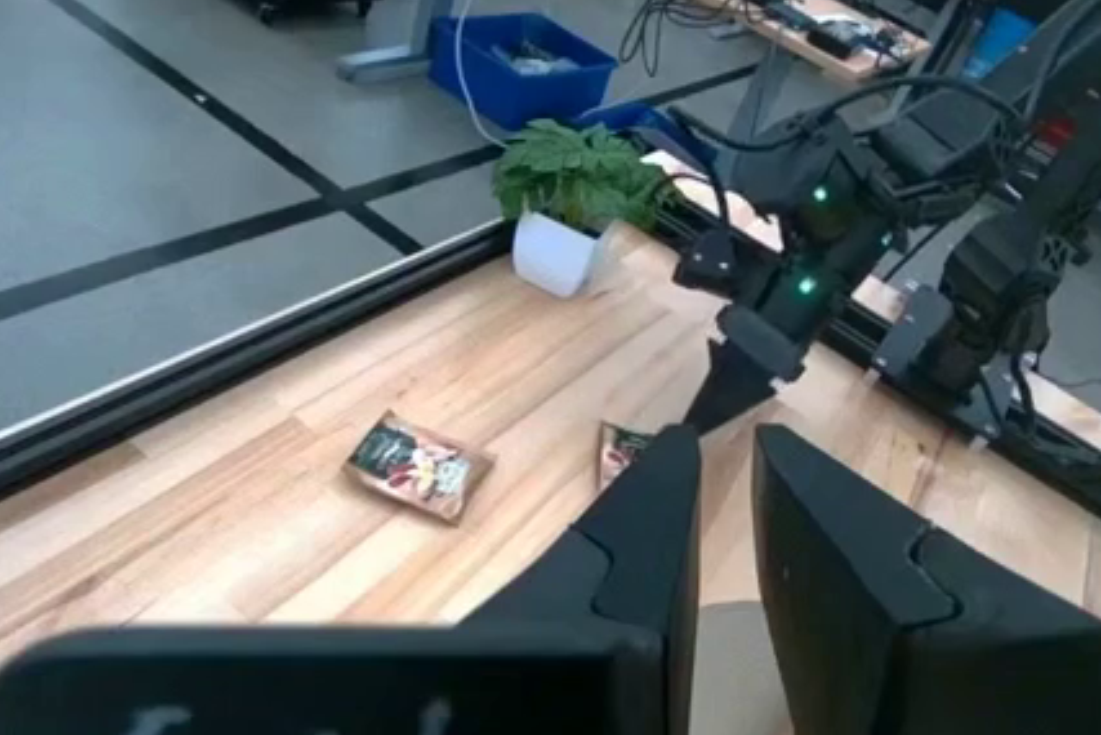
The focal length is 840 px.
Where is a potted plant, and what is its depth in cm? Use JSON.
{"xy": [578, 184], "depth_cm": 62.6}
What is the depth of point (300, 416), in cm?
50.2
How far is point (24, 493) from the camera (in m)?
0.405
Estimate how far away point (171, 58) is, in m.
2.475
